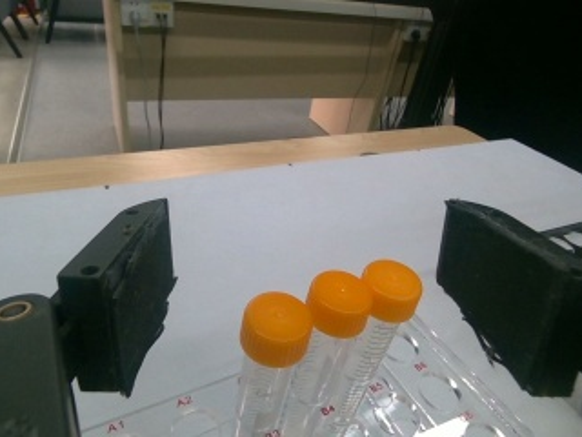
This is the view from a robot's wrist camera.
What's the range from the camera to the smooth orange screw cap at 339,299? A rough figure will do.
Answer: Somewhere near 13 centimetres.
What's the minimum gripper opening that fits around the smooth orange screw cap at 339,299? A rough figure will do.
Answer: Maybe 2 centimetres.
